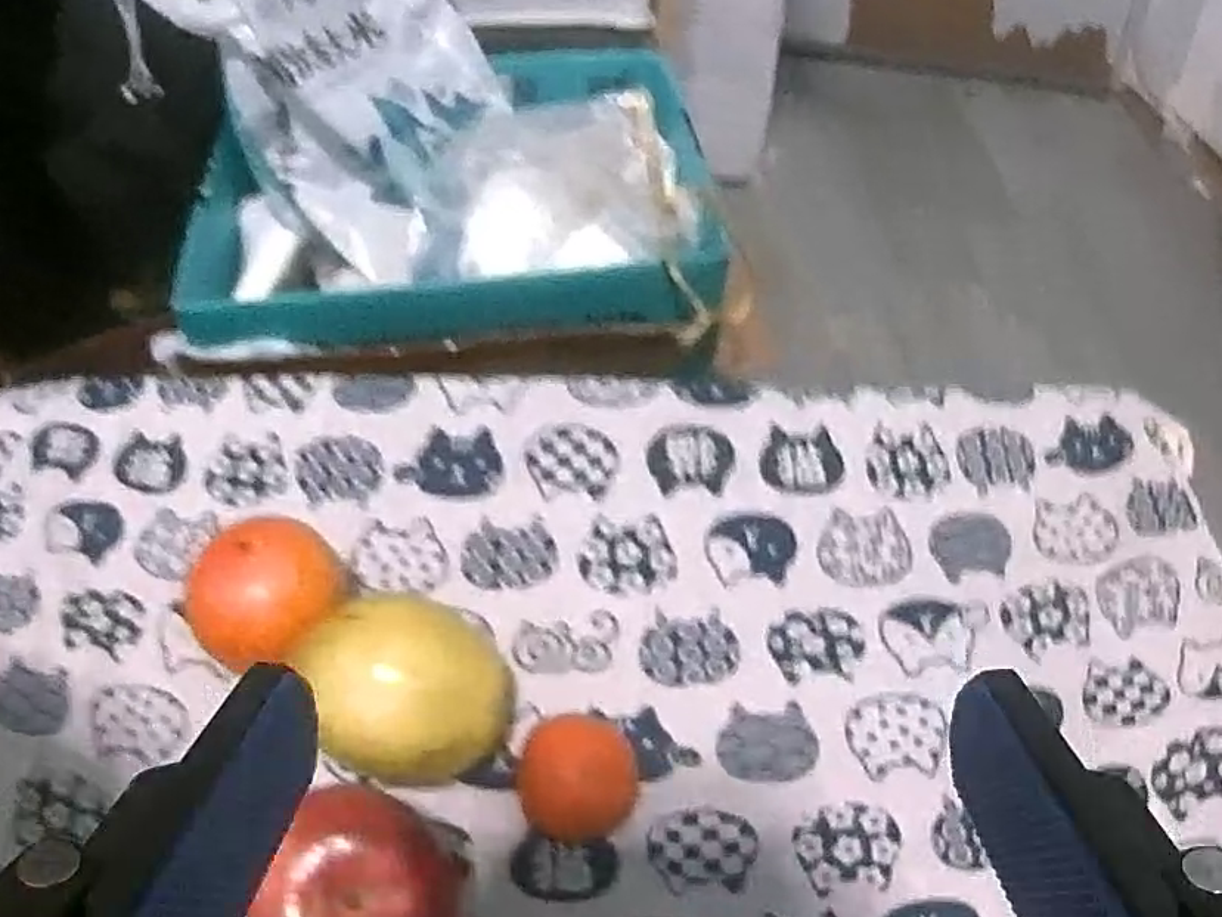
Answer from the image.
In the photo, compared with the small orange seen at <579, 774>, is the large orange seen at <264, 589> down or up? up
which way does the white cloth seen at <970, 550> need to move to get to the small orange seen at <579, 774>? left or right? left
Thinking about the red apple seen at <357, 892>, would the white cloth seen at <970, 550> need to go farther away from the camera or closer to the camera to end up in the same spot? closer
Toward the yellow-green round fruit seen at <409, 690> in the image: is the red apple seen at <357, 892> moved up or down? up
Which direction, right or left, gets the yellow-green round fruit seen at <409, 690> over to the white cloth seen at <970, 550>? right
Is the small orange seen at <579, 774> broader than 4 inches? no
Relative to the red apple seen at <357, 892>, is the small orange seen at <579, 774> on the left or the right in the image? right
